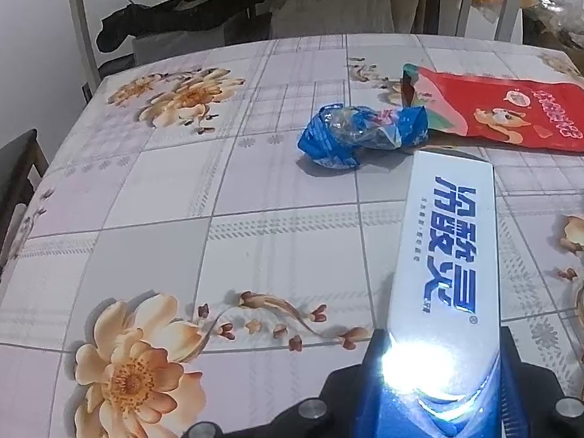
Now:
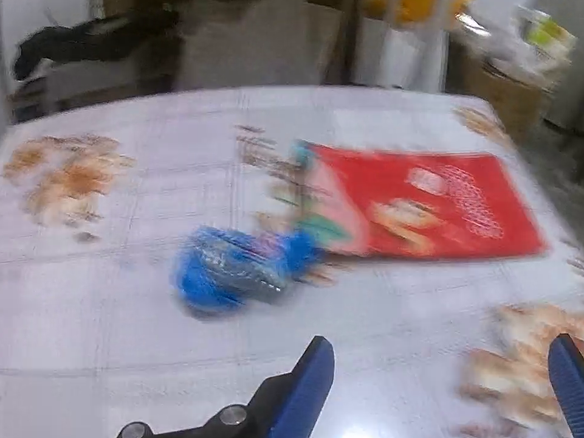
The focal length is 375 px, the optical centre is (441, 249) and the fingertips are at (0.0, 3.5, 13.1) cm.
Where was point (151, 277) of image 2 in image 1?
[269, 150]
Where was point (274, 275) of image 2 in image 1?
[391, 137]
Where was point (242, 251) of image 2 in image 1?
[364, 119]
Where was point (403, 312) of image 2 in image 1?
[502, 181]
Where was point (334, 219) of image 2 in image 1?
[439, 113]
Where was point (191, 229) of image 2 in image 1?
[307, 120]
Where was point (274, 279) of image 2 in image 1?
[391, 140]
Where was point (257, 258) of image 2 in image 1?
[377, 124]
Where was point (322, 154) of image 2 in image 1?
[425, 73]
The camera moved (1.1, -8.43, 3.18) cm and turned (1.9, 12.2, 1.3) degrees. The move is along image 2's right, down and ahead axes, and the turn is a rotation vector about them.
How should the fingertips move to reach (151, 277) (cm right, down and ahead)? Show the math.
In image 1: (269, 150)
Lens distortion: too large to triangulate
Depth ≈ 19.9 cm
Right of the camera ≈ -19.9 cm
Down from the camera ≈ 2.0 cm
Offset = (right, down, depth) − fingertips = (-19.9, 2.0, 19.9) − (0.0, 3.5, 13.1) = (-19.9, -1.5, 6.8) cm
Between the fingers? no
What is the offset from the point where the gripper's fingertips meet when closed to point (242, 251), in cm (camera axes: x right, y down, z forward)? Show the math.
In image 1: (364, 119)
Lens distortion: too large to triangulate
Depth ≈ 20.1 cm
Right of the camera ≈ -11.9 cm
Down from the camera ≈ 0.2 cm
Offset = (right, down, depth) − fingertips = (-11.9, 0.2, 20.1) − (0.0, 3.5, 13.1) = (-11.9, -3.3, 7.0) cm
Between the fingers? no
